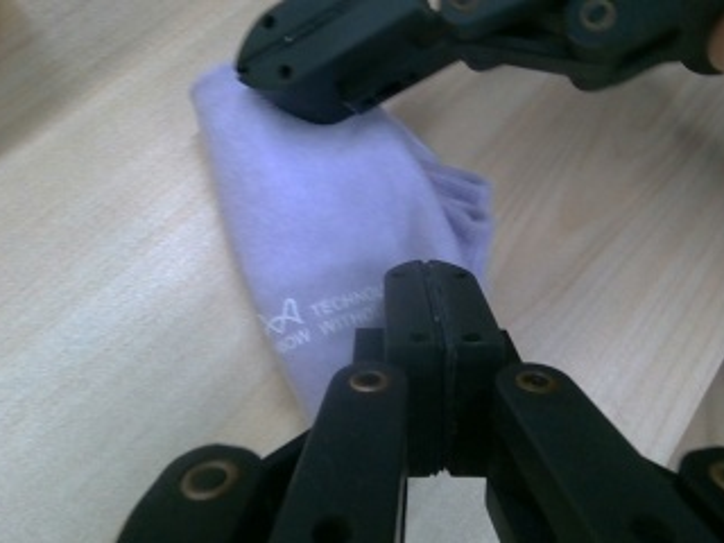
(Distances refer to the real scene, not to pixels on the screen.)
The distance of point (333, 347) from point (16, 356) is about 2.9 in.
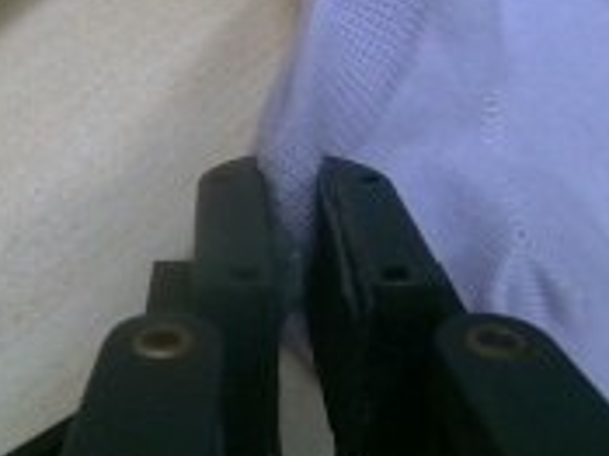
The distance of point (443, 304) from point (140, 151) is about 2.3 in.
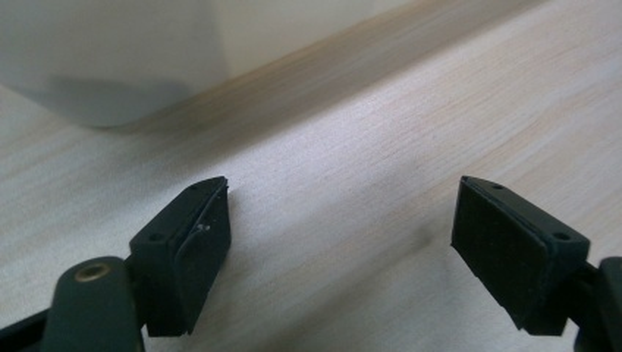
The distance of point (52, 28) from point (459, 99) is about 5.1 in.
